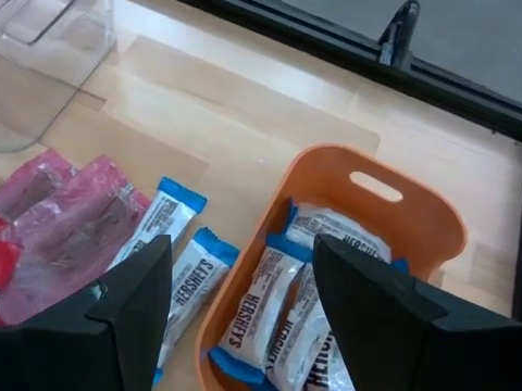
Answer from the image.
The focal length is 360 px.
How far do I need to slide sideways to line up with the orange bowl at (368,206)?
Answer: Right: 8.5 centimetres.
In the direction the gripper is pointing, how far off is the orange bowl at (368,206)?
Answer: Approximately 11.5 centimetres.
